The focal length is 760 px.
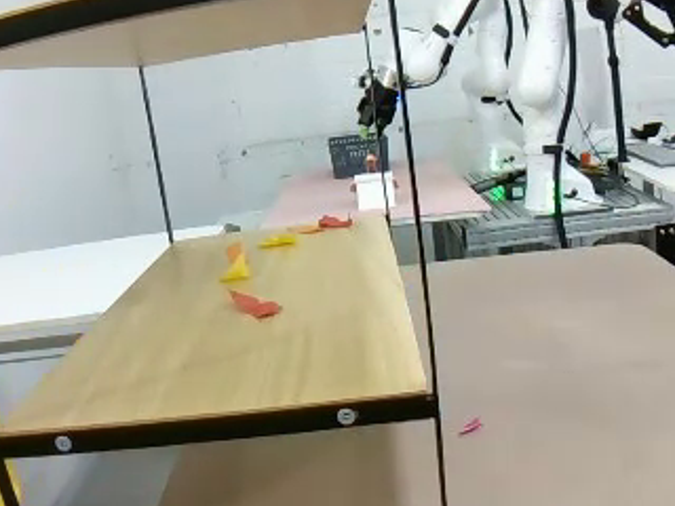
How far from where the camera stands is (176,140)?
3.55 m

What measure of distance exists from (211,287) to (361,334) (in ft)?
0.54

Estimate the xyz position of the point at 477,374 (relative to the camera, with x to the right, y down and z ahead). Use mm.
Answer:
(135, 114, 712)

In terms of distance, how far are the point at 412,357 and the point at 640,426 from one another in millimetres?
308

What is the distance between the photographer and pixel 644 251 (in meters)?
1.04

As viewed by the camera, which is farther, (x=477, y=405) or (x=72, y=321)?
(x=72, y=321)

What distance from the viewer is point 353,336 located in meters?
0.39

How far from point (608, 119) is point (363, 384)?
2676 millimetres

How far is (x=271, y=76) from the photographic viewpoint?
3513mm

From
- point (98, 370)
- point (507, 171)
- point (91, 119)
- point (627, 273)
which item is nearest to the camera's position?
point (98, 370)

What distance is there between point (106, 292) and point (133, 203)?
2463 millimetres

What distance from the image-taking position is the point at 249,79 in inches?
138.27

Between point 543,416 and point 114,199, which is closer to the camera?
point 543,416

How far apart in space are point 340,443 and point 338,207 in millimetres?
1528

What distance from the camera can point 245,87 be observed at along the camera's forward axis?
3520mm

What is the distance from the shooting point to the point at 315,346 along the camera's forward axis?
1.259 ft

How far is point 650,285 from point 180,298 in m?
0.63

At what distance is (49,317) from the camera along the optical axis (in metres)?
1.08

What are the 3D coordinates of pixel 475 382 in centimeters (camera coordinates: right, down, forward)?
(13.0, 12.0, 69.8)

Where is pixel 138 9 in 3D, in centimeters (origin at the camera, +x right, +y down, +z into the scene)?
(-7.5, -9.5, 27.7)

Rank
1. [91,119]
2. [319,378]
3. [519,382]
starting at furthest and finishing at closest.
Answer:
[91,119]
[519,382]
[319,378]

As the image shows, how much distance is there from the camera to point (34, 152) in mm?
2516

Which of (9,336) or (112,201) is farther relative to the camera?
(112,201)
